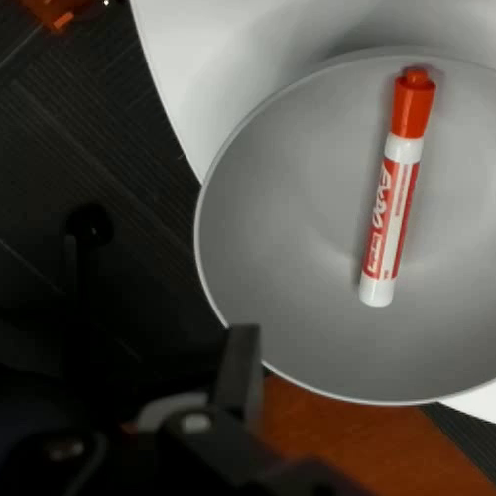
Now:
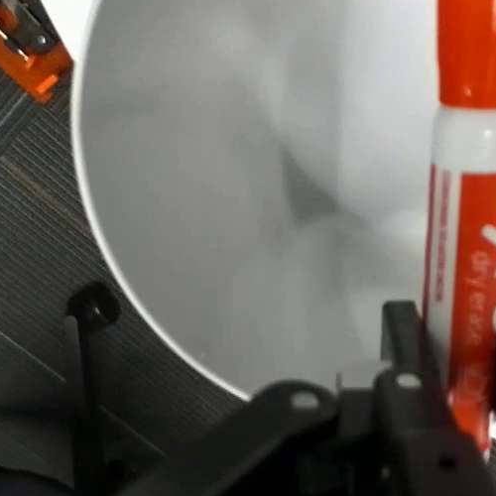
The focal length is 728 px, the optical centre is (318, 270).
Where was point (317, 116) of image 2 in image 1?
[335, 181]
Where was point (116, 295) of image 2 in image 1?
[113, 219]
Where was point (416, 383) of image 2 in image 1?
on the gripper
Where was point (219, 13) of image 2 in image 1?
[284, 127]
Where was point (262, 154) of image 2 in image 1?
[296, 203]
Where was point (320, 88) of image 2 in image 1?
[340, 165]
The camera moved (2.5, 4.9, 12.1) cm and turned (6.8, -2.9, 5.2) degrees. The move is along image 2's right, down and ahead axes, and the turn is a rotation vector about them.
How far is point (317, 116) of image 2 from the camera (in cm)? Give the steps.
In image 1: (335, 181)
Lens distortion: small
Corrected for the turn = (335, 181) rotated by (-6.8, 2.9, -5.2) degrees = (367, 265)
Parallax in y = 265 - 116 = 149 px
Pixels from centre = 265 - 270 = -5 px
Depth = (focal length * move down - pixels from centre * move ahead) / parallax = (728 * 4.9 - (-5) * 12.1) / 149 = (3567.2 - (-60.5)) / 149 = 3627.7 / 149 = 24.3 cm
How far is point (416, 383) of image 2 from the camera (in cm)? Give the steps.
In image 1: it moves with the camera, so can't triangulate
Depth by eye ≈ 12.7 cm
